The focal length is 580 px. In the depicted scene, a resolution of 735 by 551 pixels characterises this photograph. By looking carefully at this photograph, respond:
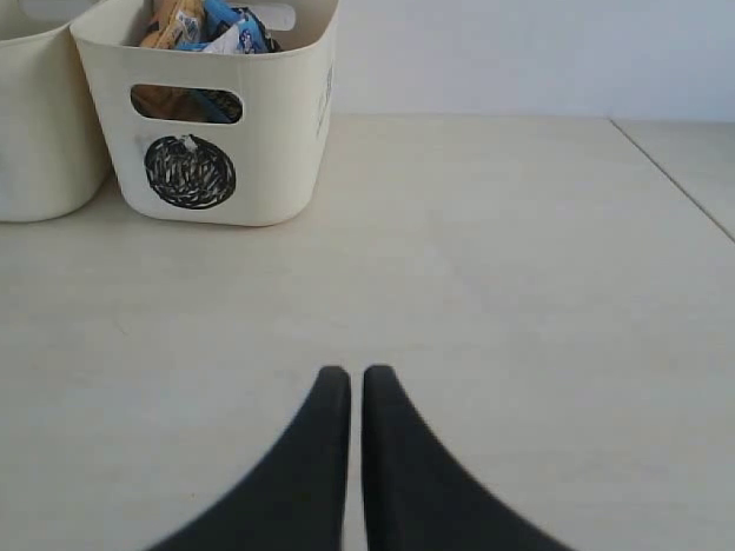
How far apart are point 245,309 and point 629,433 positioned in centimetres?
24.9

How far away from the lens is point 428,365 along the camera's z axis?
0.367 meters

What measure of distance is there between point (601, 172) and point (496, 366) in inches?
12.31

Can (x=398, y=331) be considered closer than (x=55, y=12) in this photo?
Yes

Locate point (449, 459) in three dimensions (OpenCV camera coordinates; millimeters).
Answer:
(12, 26, 84)

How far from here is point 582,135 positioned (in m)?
0.655

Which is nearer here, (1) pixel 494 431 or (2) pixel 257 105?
(1) pixel 494 431

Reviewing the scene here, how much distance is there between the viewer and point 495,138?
639 mm

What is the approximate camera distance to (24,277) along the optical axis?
1.349 feet

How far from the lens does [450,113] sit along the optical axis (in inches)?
26.60

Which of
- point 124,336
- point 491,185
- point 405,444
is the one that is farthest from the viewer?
point 491,185

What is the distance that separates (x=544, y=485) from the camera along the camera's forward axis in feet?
1.004

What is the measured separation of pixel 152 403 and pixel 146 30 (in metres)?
0.347

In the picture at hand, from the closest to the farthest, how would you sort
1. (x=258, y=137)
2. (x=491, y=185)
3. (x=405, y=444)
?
(x=405, y=444) → (x=258, y=137) → (x=491, y=185)

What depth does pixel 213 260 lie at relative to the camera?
438 mm

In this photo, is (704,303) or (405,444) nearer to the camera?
(405,444)

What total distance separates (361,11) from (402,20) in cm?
4.4

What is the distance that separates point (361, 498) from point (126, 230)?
0.410 m

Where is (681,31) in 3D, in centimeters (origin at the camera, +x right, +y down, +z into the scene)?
(34.0, -26.5, 62.5)

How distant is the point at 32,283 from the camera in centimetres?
40.7

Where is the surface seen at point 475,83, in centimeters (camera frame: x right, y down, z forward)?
(12.2, -21.8, 65.1)

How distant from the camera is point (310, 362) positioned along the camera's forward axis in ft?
1.191

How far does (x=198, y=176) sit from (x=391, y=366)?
0.679ft
